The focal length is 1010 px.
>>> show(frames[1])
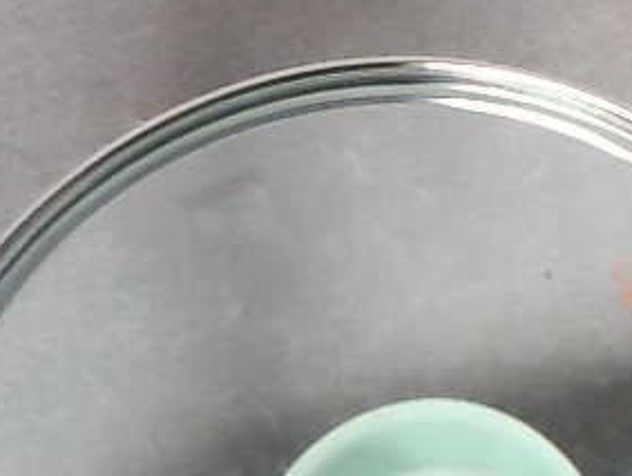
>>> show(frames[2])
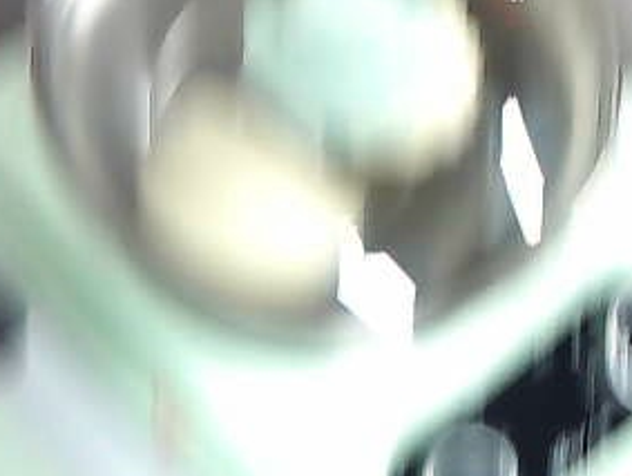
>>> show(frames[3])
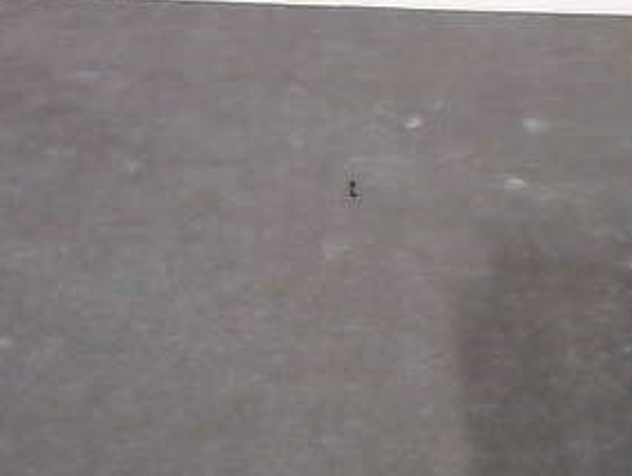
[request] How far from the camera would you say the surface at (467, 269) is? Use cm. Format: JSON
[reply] {"result_cm": 39.7}
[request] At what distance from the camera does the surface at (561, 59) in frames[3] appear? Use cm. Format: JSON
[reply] {"result_cm": 60.5}
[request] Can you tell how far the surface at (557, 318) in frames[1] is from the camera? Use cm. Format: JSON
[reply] {"result_cm": 38.2}
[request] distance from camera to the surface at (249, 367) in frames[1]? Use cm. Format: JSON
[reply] {"result_cm": 37.9}
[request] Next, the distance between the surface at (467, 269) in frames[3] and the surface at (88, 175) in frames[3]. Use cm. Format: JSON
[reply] {"result_cm": 18.1}
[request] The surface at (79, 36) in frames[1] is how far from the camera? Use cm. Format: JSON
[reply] {"result_cm": 41.2}
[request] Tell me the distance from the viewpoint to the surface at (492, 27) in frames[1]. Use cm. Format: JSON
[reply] {"result_cm": 41.3}
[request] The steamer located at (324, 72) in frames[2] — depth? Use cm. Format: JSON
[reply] {"result_cm": 24.2}
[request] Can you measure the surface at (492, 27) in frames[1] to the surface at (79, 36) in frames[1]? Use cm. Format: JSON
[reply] {"result_cm": 16.1}
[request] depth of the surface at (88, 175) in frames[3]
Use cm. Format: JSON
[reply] {"result_cm": 47.4}
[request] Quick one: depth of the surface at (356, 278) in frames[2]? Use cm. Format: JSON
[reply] {"result_cm": 28.0}
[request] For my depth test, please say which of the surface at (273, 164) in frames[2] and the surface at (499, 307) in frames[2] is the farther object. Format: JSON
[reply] {"result": "surface at (499, 307) in frames[2]"}
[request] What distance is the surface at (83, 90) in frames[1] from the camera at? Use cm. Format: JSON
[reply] {"result_cm": 40.7}
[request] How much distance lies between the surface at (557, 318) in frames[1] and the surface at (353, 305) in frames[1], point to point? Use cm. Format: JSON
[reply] {"result_cm": 7.8}
